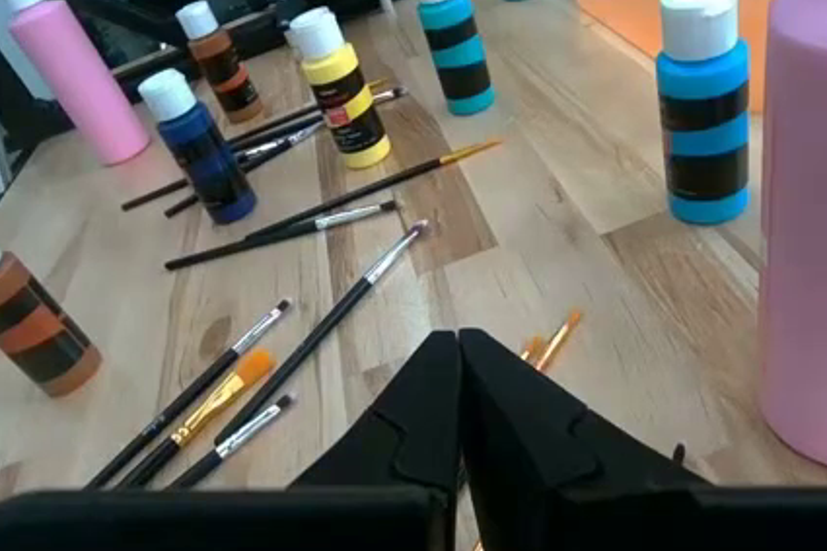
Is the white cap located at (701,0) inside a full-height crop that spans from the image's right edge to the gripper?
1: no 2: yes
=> 2
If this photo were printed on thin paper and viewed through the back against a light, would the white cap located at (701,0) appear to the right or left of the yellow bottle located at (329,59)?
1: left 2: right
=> 1
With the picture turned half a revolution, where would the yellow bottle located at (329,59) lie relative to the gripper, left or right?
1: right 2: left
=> 1
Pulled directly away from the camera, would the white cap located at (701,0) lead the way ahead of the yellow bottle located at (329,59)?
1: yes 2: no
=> 2
